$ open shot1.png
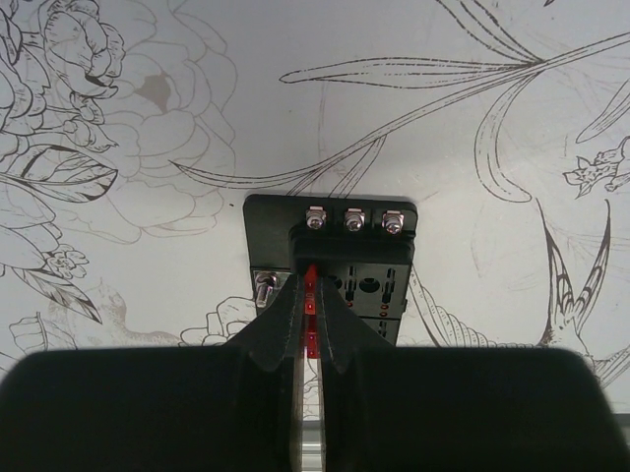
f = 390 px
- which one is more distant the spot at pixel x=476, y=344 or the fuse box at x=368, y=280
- The spot at pixel x=476, y=344
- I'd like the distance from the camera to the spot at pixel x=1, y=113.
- 15 cm
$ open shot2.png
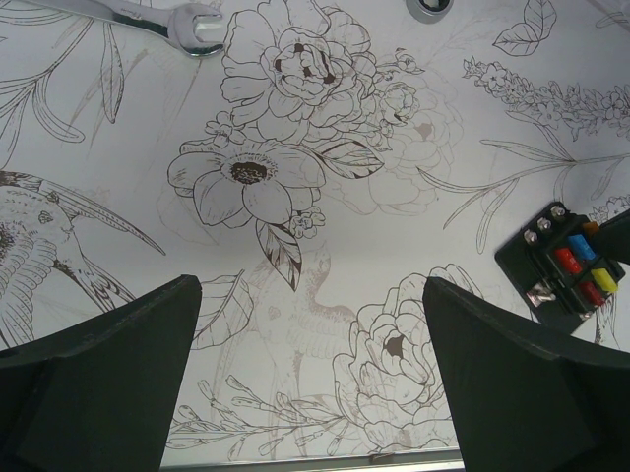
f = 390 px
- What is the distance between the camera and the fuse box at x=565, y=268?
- 27 cm
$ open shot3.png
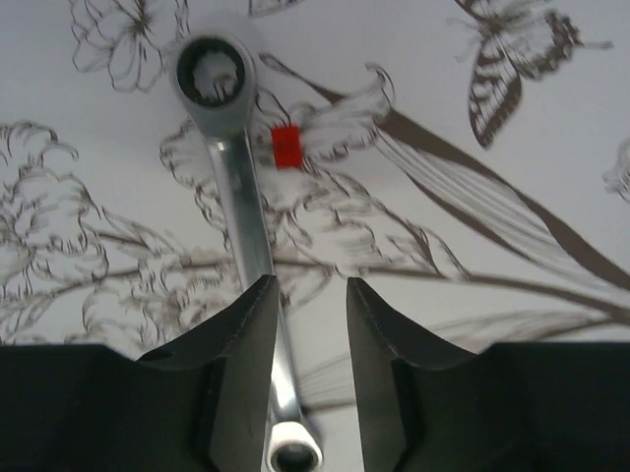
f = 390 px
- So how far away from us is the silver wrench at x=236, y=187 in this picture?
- 17 cm
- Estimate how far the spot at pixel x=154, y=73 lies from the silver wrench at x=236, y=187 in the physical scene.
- 6 cm
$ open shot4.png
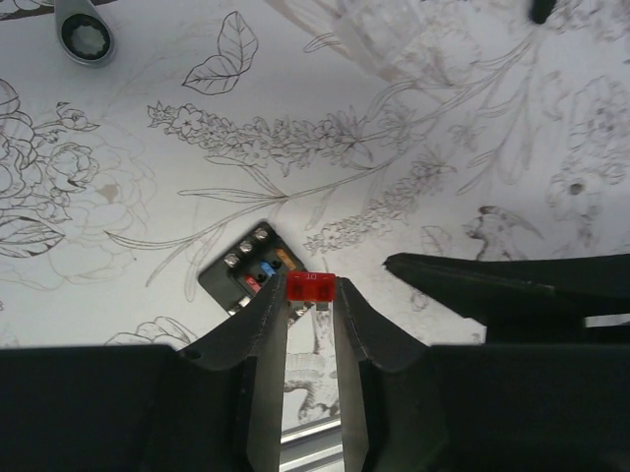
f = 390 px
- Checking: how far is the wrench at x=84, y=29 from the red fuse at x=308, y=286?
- 22 cm
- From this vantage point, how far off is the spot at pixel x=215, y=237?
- 30 cm
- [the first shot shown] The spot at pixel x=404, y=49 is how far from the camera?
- 12 cm
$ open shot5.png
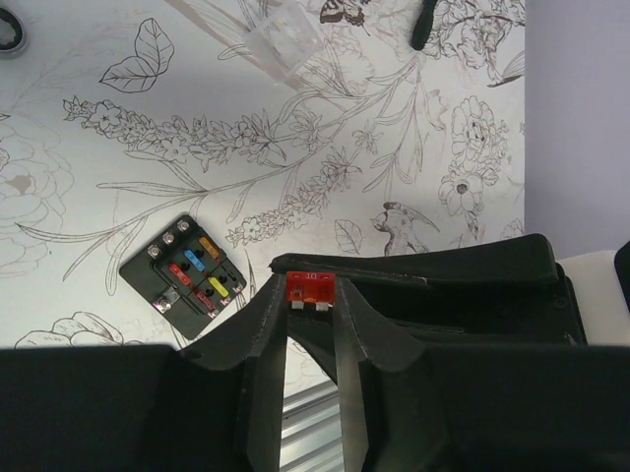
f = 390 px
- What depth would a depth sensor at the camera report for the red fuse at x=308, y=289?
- 15 cm
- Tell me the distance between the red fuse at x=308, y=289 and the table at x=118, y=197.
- 21 cm
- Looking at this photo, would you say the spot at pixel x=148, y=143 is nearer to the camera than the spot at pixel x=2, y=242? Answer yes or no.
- No
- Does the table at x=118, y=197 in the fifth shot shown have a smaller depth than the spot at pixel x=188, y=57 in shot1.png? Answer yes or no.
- No
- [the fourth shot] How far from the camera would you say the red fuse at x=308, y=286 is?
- 15 cm
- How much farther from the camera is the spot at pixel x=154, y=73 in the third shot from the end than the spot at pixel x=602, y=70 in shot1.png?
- 4 cm
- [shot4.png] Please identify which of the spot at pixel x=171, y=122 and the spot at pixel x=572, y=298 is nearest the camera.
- The spot at pixel x=572, y=298
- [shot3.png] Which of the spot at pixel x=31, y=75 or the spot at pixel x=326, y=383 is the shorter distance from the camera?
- The spot at pixel x=31, y=75
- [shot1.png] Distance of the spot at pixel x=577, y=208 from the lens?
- 15 cm
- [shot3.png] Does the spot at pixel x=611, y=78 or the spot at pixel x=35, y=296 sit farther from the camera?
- The spot at pixel x=35, y=296
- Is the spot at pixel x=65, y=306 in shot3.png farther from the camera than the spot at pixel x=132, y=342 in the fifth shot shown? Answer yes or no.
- No
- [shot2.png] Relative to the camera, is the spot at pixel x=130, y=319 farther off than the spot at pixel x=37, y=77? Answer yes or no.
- No
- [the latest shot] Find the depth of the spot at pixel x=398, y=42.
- 45 cm
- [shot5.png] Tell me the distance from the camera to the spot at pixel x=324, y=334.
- 17 cm
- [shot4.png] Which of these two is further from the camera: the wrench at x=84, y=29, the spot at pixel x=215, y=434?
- The wrench at x=84, y=29
